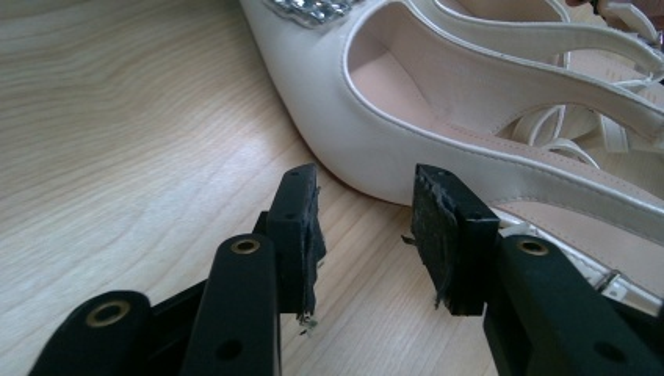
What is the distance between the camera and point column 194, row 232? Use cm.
11.8
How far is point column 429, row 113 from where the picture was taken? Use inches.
6.7
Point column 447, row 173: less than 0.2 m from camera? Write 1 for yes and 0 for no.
1
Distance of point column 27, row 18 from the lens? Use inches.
4.7
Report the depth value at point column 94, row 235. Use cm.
10.5
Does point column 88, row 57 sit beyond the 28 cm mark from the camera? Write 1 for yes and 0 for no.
0
